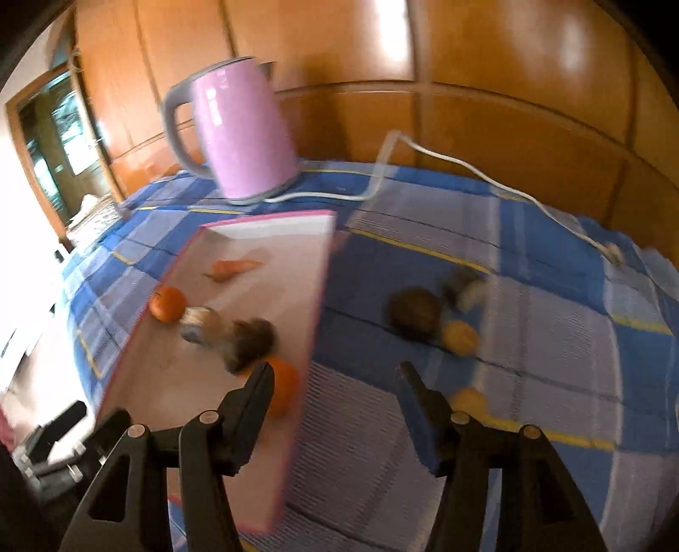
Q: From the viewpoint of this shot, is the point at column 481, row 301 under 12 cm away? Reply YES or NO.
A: NO.
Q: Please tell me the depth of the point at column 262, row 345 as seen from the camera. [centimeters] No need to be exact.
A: Depth: 17 cm.
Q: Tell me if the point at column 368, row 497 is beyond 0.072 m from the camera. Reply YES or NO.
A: YES.
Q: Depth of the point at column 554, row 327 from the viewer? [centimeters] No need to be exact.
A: Maybe 18 cm.
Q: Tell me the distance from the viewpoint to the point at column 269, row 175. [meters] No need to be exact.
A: Around 0.36 m.
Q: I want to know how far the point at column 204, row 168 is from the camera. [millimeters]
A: Looks like 362 mm.
